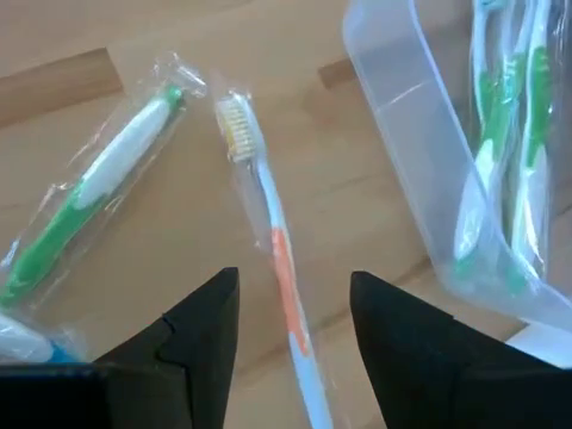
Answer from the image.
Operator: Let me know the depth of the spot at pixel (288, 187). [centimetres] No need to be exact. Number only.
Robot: 19
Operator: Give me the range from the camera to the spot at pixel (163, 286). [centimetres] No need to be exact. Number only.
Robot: 17
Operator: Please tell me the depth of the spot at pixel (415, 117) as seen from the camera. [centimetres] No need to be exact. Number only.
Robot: 22
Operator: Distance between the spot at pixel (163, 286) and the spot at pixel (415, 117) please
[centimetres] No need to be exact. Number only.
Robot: 16
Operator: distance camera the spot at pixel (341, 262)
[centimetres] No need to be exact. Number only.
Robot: 20
